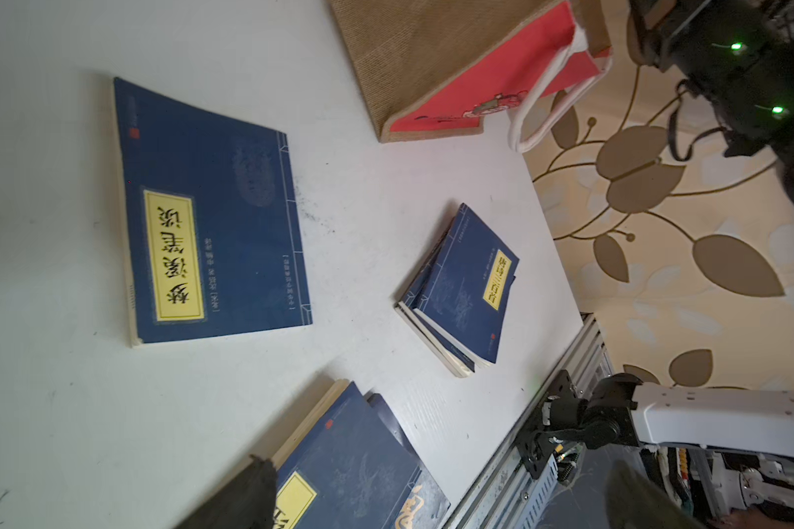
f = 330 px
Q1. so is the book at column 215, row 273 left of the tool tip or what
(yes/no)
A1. Yes.

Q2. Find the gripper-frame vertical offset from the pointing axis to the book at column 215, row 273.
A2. Down 2.2 cm.

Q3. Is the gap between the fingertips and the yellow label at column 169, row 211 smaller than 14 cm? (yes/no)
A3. No.

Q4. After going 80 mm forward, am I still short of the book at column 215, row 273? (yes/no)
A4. Yes.

